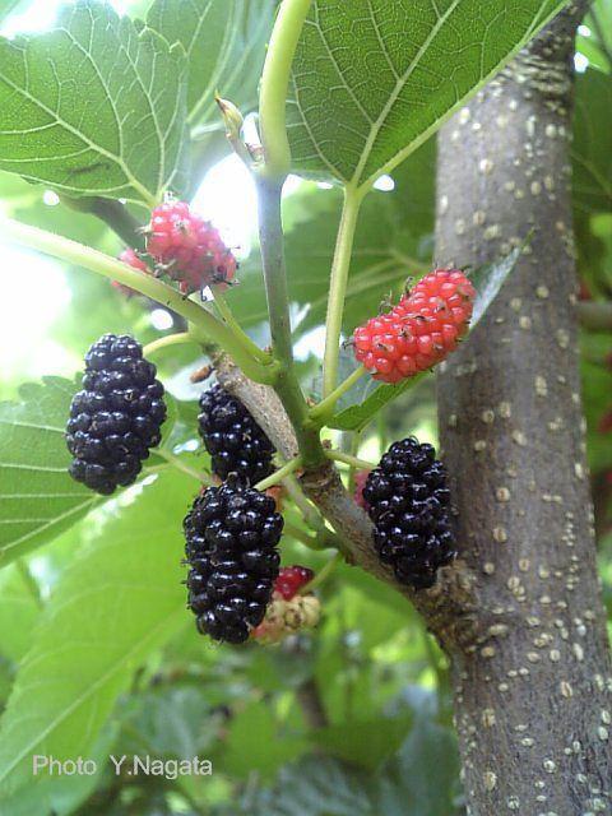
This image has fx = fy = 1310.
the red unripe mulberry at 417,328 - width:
0.010 meters
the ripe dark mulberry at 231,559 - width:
0.013 meters
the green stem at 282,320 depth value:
0.178 meters
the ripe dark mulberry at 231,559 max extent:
0.023 meters
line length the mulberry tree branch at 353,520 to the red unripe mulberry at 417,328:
0.031 meters
